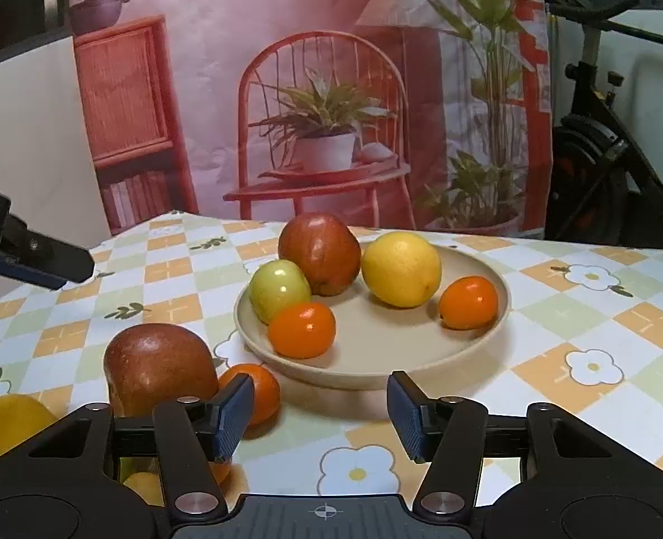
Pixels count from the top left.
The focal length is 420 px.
**How far into the scene is the surface at 481,154, counting from the camera, in cm?**
108.8 cm

**The surface at 202,204 and the dark red apple at 154,367: which of them is farther from the lens?**
The surface at 202,204

**need distance the surface at 286,267 to the dark red apple at 154,367
(Unit: cm)**
13.2 cm

**I'm trying to figure out how much farther back the surface at 554,280 is than the surface at 286,267. Any idea, in cm?**
4.6 cm

**Any idea how far the surface at 621,170 is from the surface at 481,154, in cm?**
45.3 cm

**Give the depth of the surface at 527,525 relative to the camera. (Unit: cm)**
4.6 cm

